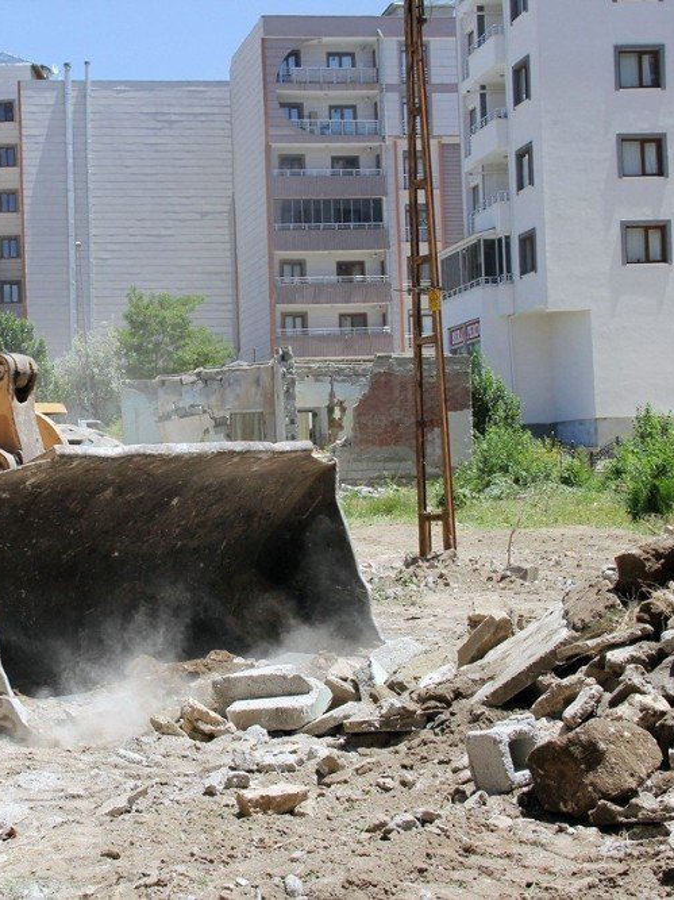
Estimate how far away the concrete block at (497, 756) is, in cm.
494.9
